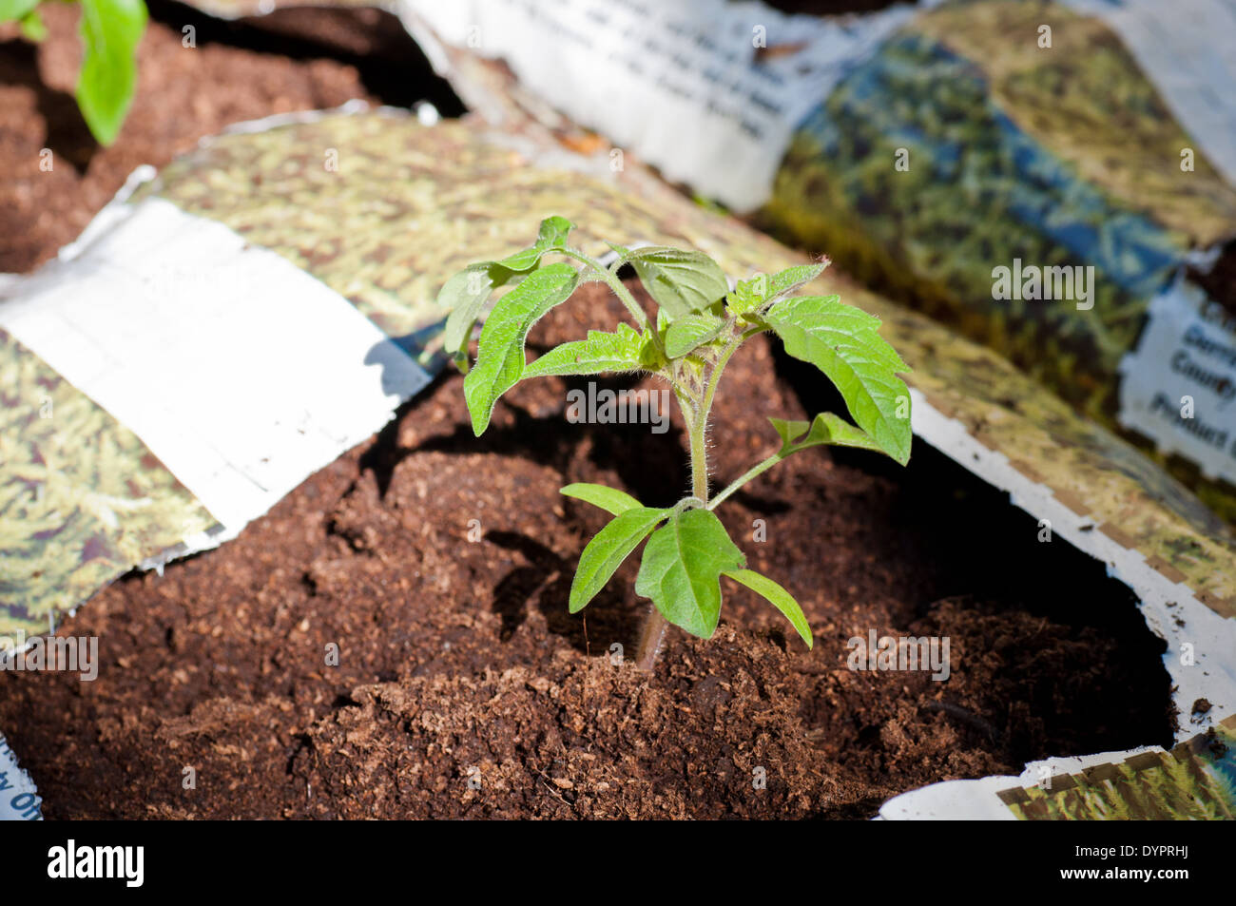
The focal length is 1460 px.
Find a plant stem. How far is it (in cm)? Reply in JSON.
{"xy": [697, 490], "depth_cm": 33.0}
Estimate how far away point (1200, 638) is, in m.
0.353
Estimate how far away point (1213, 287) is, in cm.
48.4
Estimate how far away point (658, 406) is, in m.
0.439
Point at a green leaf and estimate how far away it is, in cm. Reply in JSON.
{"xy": [511, 337], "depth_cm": 29.9}
